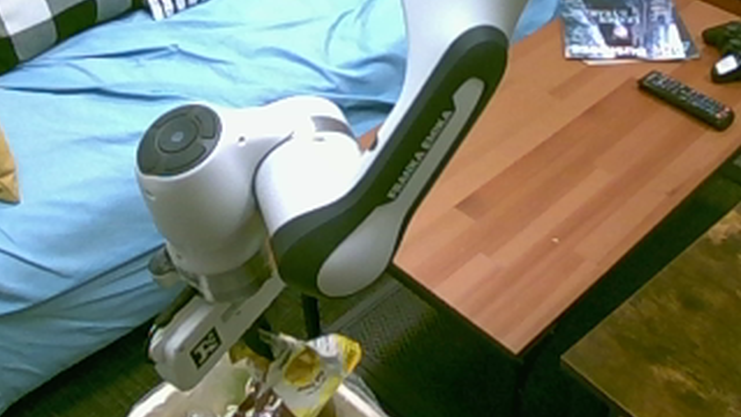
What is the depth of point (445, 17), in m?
0.667
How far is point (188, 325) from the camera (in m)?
0.792
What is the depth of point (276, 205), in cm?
71.9
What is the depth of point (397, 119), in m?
0.679
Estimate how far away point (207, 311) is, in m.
0.804
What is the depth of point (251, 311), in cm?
86.4
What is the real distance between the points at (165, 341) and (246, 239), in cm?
11.5
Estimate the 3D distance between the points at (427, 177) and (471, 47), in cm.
11.0
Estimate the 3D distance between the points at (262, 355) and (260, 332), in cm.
3.6
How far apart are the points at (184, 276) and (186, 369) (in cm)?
8.9
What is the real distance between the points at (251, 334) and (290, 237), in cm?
25.1
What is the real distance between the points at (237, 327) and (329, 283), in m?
0.203
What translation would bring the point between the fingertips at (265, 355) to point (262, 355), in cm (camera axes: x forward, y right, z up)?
-2.5, 0.3, 0.8
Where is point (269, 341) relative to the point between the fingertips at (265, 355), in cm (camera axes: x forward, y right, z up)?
-2.4, 1.0, 2.1
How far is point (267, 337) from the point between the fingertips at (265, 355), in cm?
4.3
